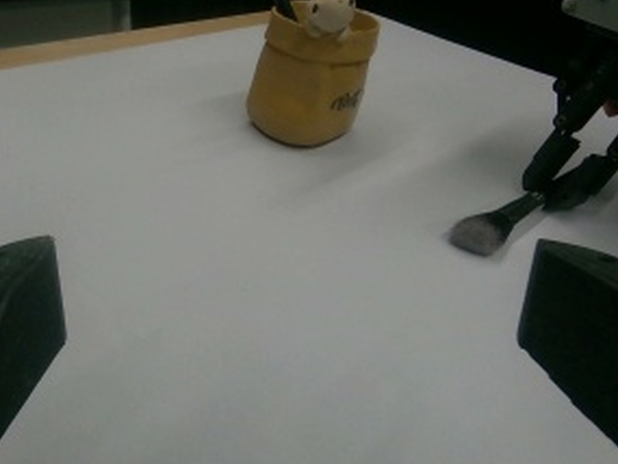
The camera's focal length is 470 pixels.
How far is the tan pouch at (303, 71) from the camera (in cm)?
31.9
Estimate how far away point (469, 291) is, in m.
0.236
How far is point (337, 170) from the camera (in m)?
0.312
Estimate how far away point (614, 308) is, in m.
0.073
